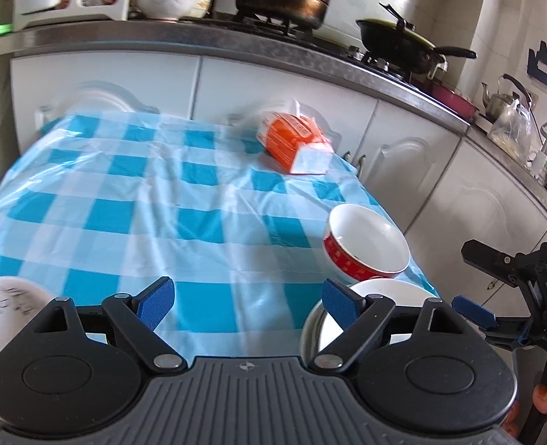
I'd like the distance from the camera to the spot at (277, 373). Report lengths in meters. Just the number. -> 0.057
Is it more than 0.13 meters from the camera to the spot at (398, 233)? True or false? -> True.
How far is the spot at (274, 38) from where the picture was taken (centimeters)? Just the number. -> 39.7
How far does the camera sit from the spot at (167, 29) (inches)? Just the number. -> 13.0
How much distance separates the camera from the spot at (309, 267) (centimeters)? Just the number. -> 30.3
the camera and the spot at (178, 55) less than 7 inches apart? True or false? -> False.
